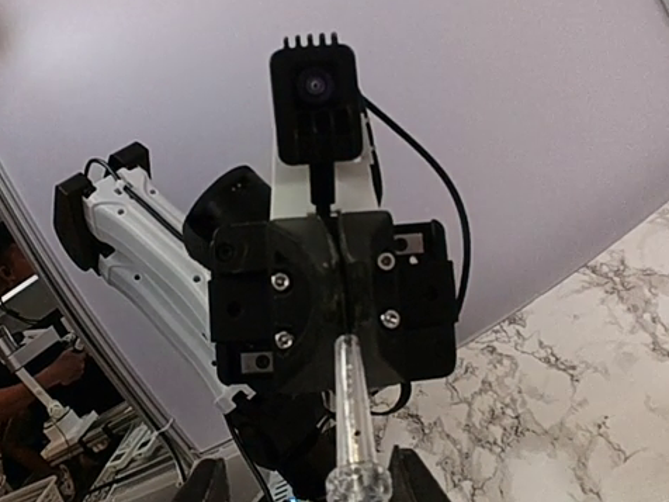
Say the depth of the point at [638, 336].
Roughly 0.404 m.
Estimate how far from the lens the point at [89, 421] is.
Roughly 1.151 m.
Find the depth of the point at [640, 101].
Roughly 0.623 m.
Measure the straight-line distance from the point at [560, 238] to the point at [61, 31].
Roughly 0.780 m.
